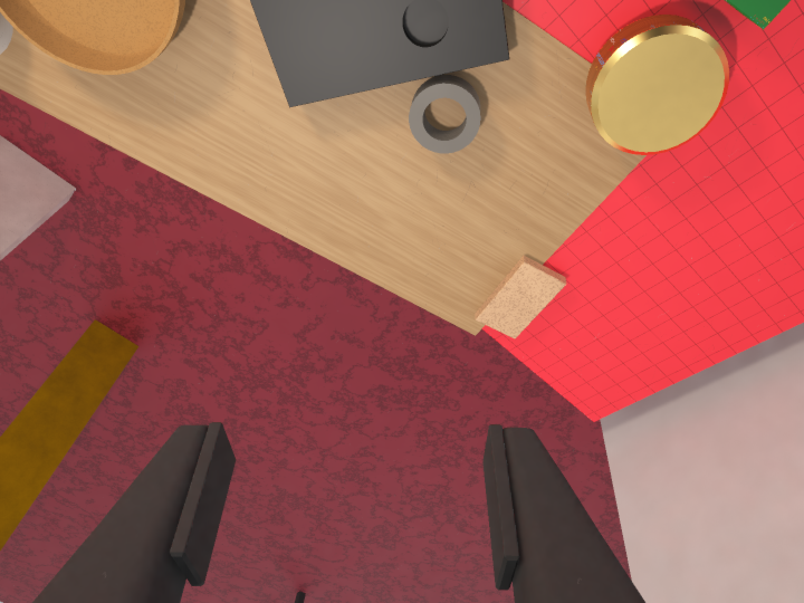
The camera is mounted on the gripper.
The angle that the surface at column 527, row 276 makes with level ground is 0 degrees.
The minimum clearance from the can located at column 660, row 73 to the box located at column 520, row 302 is 125 millimetres.
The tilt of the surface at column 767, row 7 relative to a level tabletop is 0 degrees.
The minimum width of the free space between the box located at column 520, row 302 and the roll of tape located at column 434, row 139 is 120 millimetres.
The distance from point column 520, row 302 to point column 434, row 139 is 177 millimetres.
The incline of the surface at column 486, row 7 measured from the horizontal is 0 degrees.
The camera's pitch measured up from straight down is 40 degrees.
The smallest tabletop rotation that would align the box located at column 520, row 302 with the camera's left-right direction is 63 degrees.
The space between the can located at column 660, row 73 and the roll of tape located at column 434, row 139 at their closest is 74 millimetres.
